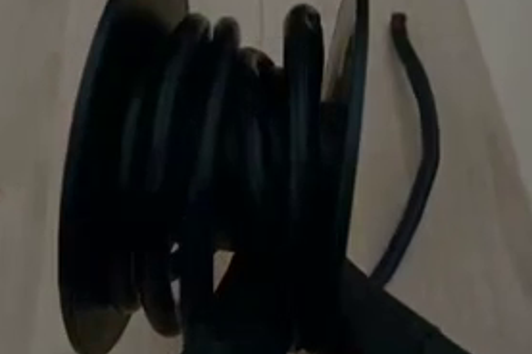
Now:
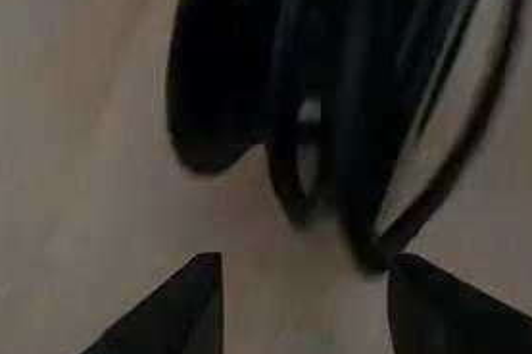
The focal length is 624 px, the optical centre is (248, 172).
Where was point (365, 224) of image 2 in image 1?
moved
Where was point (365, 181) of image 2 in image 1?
moved
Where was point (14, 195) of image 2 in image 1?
out of view
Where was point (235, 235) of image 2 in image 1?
out of view
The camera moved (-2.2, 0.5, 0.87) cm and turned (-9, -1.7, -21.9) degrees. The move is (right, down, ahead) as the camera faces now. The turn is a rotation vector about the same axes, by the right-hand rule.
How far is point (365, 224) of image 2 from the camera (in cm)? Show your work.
In image 1: it moved, so can't triangulate
Depth by eye ≈ 11.1 cm
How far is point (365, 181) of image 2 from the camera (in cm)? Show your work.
In image 1: it moved, so can't triangulate
Depth by eye ≈ 10.4 cm
